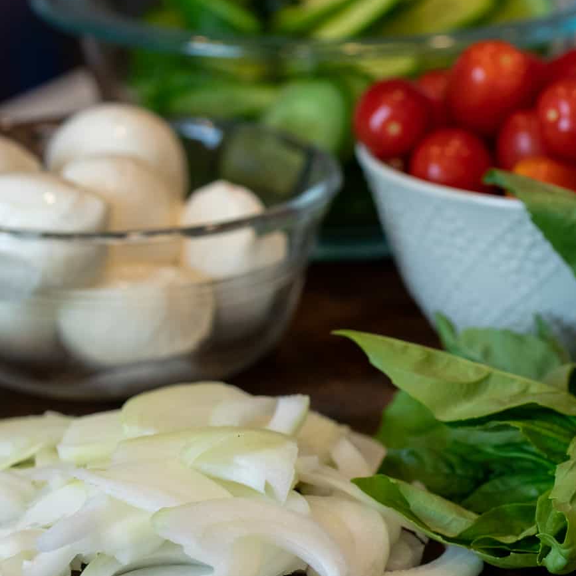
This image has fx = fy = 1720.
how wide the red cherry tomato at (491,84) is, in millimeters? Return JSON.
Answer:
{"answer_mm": 24}
